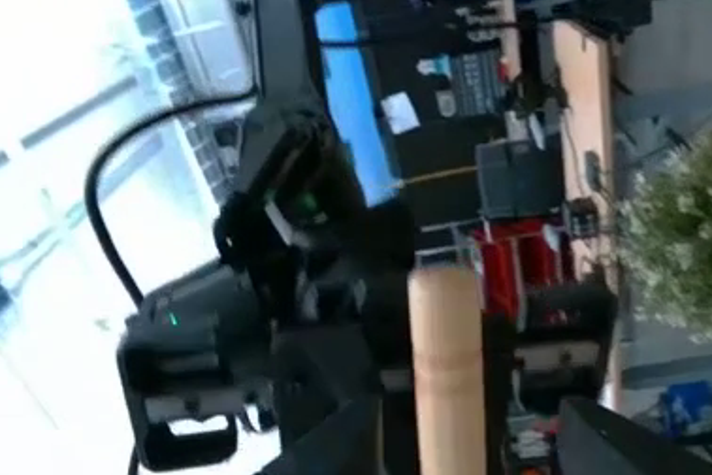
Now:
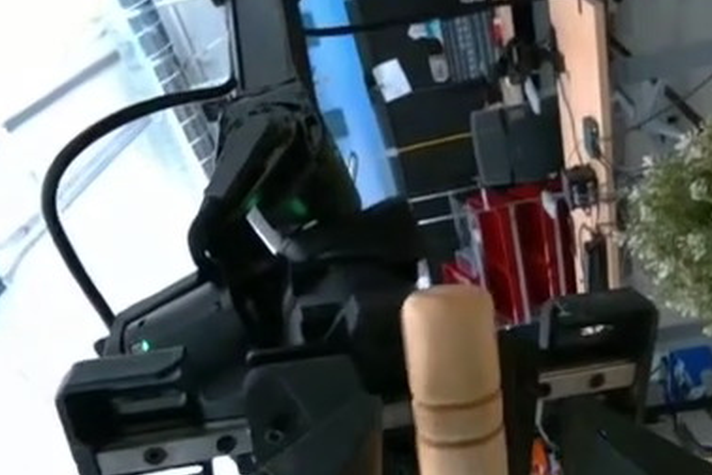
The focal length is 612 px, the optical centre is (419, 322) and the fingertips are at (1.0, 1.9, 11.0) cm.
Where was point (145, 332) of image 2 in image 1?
[173, 309]
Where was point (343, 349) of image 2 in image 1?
[354, 321]
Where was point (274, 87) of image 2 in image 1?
[292, 97]
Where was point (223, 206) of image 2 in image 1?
[245, 199]
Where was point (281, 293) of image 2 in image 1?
[295, 278]
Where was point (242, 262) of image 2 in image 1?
[259, 251]
